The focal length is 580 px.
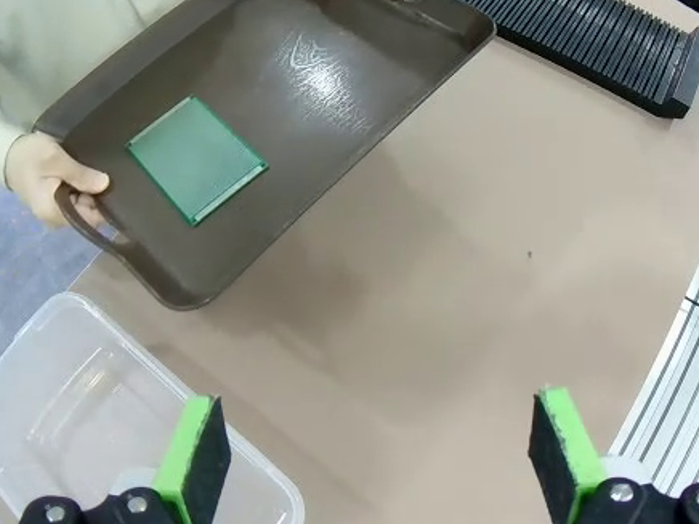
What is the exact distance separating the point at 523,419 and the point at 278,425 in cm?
24.8

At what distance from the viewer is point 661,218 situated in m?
0.637

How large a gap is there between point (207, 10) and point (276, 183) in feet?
0.800

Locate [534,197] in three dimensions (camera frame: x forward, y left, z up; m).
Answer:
(0.656, -0.218, 0.075)

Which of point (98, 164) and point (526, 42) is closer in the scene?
point (98, 164)

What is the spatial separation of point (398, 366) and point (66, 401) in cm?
36.9

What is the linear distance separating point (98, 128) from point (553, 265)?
20.27 inches

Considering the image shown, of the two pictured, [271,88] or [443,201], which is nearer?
[271,88]

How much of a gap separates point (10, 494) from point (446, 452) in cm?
43.0

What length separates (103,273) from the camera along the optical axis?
2.108 feet

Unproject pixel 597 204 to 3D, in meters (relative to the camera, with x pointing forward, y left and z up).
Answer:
(0.648, -0.297, 0.067)

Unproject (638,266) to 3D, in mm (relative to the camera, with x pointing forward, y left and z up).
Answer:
(615, -335, -9)

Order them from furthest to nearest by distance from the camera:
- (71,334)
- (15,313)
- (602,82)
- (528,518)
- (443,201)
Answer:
(15,313)
(602,82)
(443,201)
(71,334)
(528,518)

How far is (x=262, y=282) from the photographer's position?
62.9 cm

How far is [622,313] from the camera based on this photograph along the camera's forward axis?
59.5cm

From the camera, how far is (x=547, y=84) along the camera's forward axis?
72.1 centimetres

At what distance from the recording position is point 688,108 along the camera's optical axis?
0.646m

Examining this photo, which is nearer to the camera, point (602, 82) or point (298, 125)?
point (298, 125)

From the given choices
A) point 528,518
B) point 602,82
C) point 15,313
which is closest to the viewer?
point 528,518

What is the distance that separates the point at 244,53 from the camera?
0.566 m

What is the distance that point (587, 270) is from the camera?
61.7 centimetres

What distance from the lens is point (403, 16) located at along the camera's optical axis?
0.565 meters

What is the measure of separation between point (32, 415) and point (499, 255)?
553 millimetres
